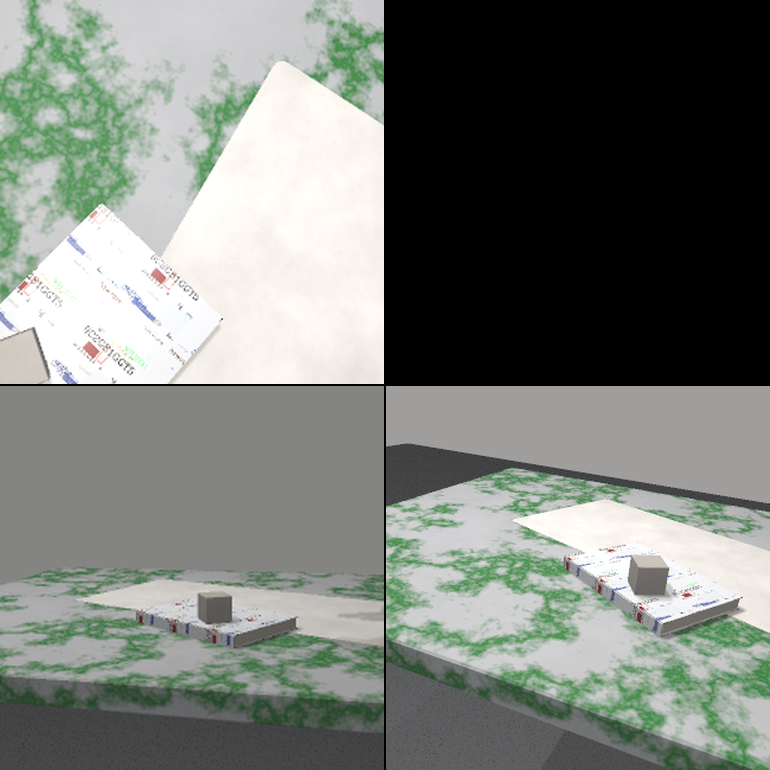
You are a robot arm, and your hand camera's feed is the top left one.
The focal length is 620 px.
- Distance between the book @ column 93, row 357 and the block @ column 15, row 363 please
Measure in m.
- I'd say 0.056 m.
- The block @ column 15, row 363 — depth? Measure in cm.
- It's roughly 37.3 cm from the lens.
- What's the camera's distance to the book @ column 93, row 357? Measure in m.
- 0.413 m from the camera.
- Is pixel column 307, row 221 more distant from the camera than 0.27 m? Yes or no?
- Yes
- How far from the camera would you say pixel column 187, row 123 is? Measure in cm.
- The depth is 46.8 cm.
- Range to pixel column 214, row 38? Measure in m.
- 0.483 m from the camera.
